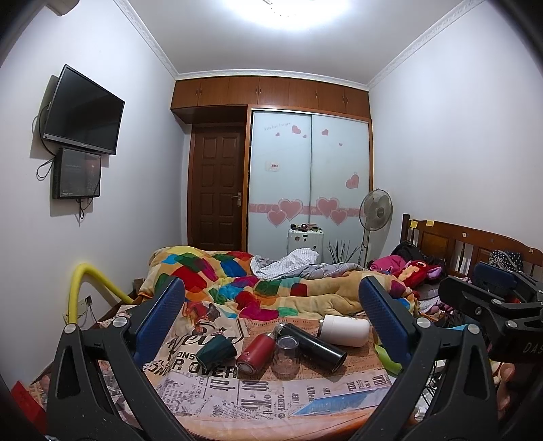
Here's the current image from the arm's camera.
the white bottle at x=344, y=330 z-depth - 0.5 m
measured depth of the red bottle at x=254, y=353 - 0.4 m
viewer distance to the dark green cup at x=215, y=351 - 0.4 m
